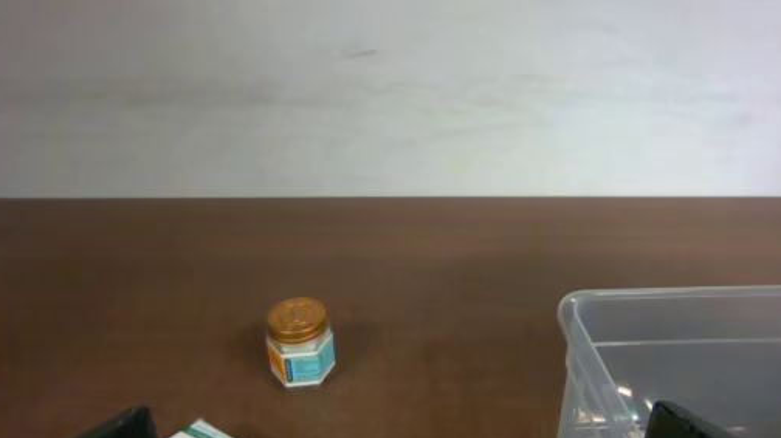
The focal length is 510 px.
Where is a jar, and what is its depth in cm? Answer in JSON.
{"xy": [299, 333], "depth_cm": 32.4}
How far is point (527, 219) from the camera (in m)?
0.580
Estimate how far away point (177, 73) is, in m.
0.559
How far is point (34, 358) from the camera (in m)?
0.369
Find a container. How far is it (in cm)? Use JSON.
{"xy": [774, 356], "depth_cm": 28.8}
